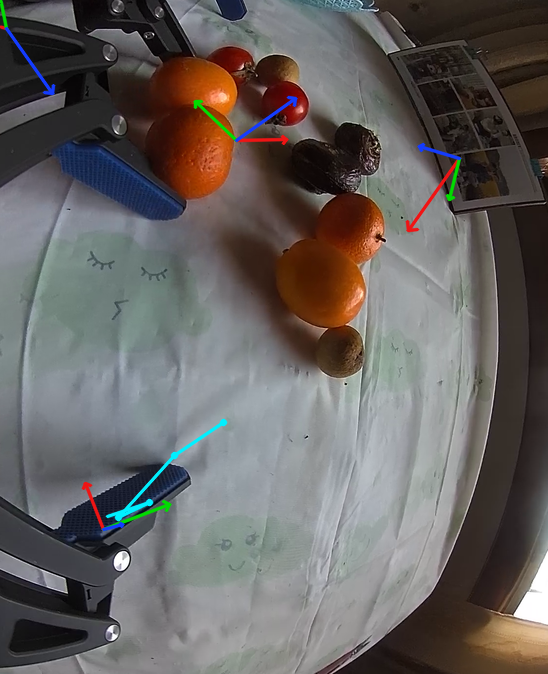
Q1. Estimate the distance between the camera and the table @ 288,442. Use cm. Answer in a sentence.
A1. The table @ 288,442 has a depth from the camera of 14.6 centimetres.

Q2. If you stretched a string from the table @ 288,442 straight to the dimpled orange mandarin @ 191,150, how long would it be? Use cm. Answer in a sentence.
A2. In the real scene, the table @ 288,442 and the dimpled orange mandarin @ 191,150 are separated by 13.6 centimetres, point to point.

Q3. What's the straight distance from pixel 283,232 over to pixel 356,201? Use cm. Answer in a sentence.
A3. Going straight from pixel 283,232 to pixel 356,201 covers 4.2 centimetres.

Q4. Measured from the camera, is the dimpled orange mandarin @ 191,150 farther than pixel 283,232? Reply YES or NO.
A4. NO

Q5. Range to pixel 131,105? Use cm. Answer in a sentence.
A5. From the lens, pixel 131,105 is about 9.8 centimetres away.

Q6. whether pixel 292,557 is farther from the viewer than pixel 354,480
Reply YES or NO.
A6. NO

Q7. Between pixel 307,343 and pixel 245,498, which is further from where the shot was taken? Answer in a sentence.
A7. Between pixel 245,498 and pixel 307,343, the one lying at greater depth is pixel 307,343.

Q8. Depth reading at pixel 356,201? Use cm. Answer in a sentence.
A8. From the viewpoint of this photo, pixel 356,201 is 14.1 centimetres away.

